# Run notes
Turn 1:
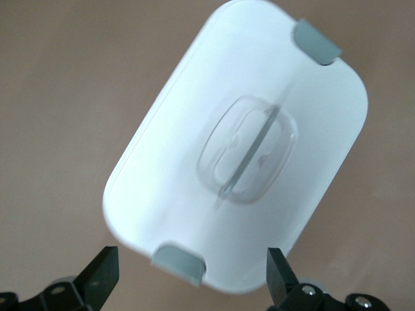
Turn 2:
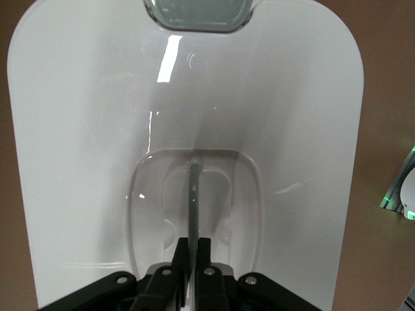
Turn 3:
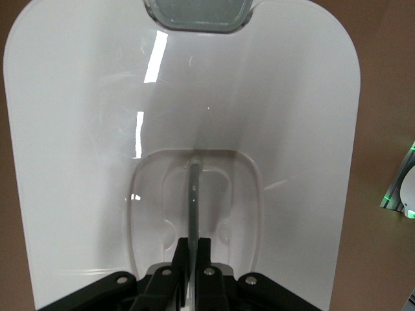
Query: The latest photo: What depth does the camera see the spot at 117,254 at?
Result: 197 mm
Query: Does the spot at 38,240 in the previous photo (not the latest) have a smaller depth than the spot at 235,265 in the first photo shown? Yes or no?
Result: yes
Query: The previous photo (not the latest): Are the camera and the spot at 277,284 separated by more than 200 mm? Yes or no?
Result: no
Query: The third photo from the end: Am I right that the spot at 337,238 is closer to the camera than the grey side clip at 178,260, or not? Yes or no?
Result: no
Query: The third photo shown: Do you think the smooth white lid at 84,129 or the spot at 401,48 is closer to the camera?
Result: the smooth white lid at 84,129
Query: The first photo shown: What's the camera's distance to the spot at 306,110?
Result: 314 mm
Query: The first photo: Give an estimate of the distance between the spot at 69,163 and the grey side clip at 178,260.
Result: 174 mm
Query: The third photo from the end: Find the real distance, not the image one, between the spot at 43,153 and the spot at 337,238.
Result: 394 mm
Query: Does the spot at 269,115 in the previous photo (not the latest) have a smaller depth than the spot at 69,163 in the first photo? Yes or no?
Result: yes
